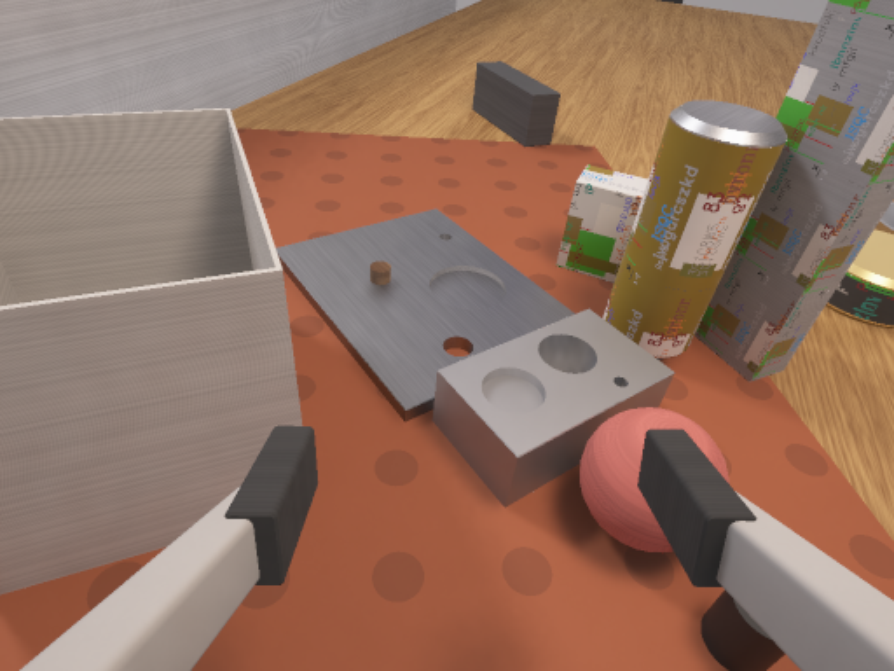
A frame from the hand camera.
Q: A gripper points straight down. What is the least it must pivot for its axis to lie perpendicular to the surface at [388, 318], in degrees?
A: 0
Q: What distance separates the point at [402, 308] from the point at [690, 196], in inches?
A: 6.5
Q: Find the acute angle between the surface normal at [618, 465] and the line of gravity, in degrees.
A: 52
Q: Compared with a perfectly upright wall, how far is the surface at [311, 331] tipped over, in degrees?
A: 90
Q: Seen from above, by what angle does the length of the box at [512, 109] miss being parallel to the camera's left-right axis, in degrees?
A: 65
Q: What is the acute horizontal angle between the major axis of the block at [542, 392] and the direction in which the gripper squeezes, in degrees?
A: 34
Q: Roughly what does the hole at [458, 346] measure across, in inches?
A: 0.7
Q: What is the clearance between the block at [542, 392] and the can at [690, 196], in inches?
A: 1.1
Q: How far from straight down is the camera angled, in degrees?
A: 51
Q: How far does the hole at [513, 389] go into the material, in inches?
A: 0.2
